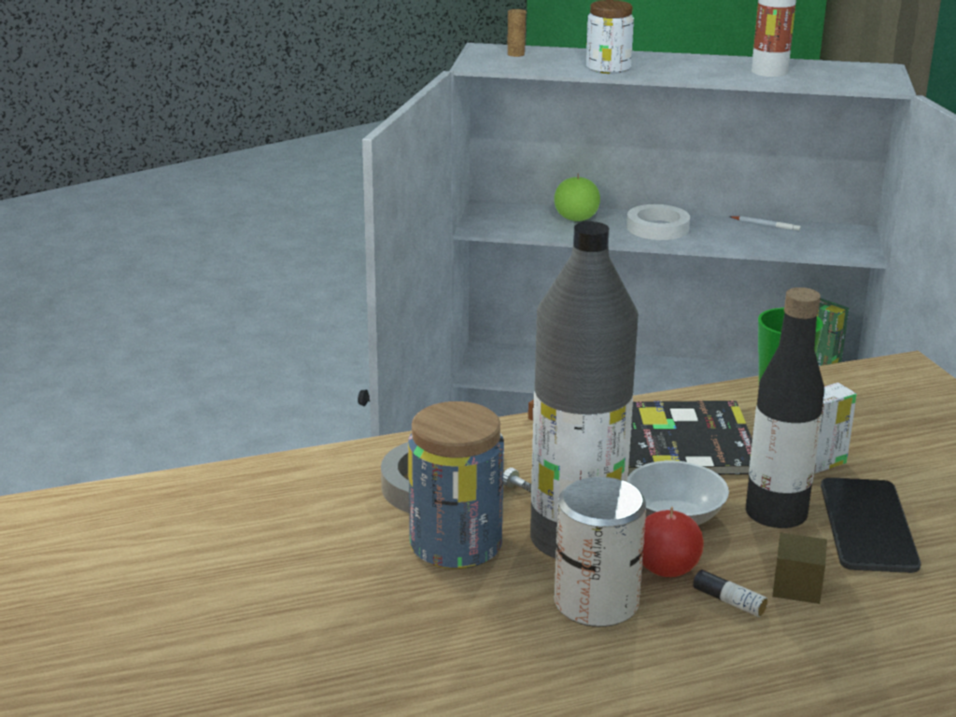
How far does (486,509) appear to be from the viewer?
128.2 cm

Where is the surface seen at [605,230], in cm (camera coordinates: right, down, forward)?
(10.7, -10.8, 121.1)

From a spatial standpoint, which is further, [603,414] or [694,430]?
[694,430]

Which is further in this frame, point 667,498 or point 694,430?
point 694,430

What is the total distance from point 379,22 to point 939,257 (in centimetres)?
296.4

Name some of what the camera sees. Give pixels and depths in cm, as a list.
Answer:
- bowl (681, 488): 141.3 cm
- bolt (514, 480): 142.0 cm

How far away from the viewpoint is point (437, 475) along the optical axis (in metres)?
1.26

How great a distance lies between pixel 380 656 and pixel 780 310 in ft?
2.08

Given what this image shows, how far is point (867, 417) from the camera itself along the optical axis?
5.126 ft

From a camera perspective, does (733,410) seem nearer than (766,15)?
Yes

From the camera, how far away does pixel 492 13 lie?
5.13m

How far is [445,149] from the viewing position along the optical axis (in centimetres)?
242.3

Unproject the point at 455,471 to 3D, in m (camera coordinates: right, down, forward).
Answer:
(-0.020, 0.099, 1.253)

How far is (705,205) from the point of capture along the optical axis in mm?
2619

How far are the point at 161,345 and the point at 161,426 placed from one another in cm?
39.3

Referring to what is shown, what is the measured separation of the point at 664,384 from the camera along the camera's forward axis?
2.67 m

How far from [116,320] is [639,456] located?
237.2 centimetres

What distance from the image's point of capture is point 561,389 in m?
1.24
